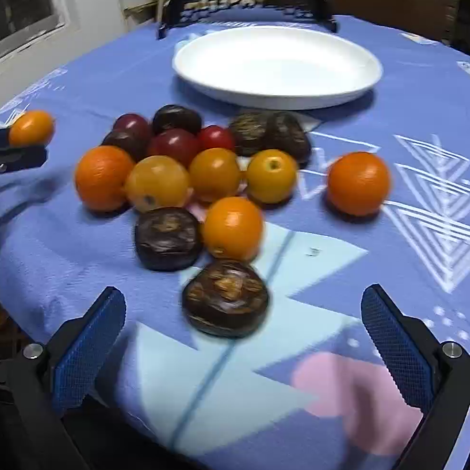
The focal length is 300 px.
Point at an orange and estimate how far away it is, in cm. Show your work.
Pixel: (233, 226)
Endpoints: (203, 223), (262, 232)
Span in the image = √((262 - 203)² + (232 - 223)²) = 60 px
Real span ≈ 3.2 cm
Depth = focal length × real span / span in the image = 300 × 3.2 / 60 = 16.0 cm
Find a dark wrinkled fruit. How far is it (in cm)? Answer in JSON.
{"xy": [225, 301], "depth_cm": 12.4}
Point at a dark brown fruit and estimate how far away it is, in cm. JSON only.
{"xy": [172, 116], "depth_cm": 21.5}
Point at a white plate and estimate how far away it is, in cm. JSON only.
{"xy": [289, 68], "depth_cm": 35.8}
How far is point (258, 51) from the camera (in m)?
0.40
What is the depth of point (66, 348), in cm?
6.7
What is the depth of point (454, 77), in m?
0.39
